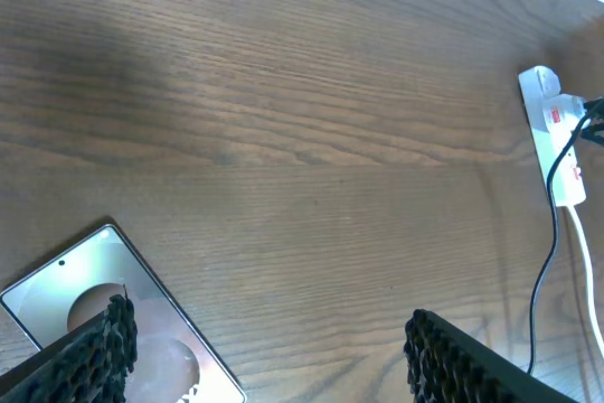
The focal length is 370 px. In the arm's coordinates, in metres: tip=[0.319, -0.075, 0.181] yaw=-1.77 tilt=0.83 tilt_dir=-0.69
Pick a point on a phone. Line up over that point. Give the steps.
Phone: at (59, 296)
Going straight down, the gripper lands at: (157, 307)
Offset right in the image ≈ -0.060 m
Offset up in the image ≈ 0.007 m
Image right, in the arm's axes = (cos(yaw), sin(yaw)) = (cos(-1.77), sin(-1.77)) = (-0.198, -0.980)
Image up, in the arm's axes = (-sin(yaw), cos(yaw)) = (0.980, -0.198)
Move = offset right × image right + offset up × image up = -0.060 × (-0.198, -0.980) + 0.007 × (0.980, -0.198) = (0.019, 0.057) m
Goal = tip + move = (0.319, -0.075) + (0.019, 0.057) = (0.338, -0.018) m
Distance to move = √(0.019² + 0.057²) = 0.060 m
Lined up already (within 0.02 m)? 0.060 ≥ 0.02, so no
